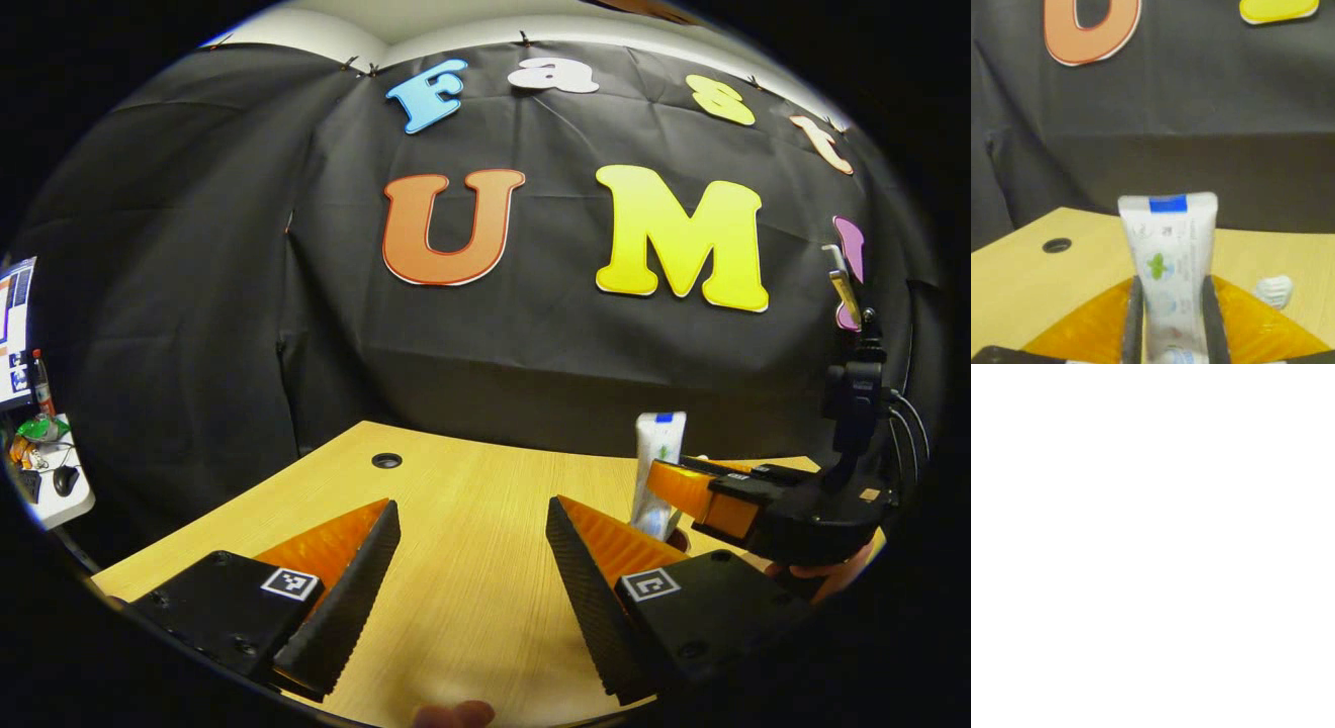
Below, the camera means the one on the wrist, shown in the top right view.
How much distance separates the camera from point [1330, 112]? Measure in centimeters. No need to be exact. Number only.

41

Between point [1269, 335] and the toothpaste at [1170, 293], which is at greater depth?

toothpaste at [1170, 293]

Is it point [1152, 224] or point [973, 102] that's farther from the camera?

point [973, 102]

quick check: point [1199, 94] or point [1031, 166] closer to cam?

point [1199, 94]

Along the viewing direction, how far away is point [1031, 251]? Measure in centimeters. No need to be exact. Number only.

58

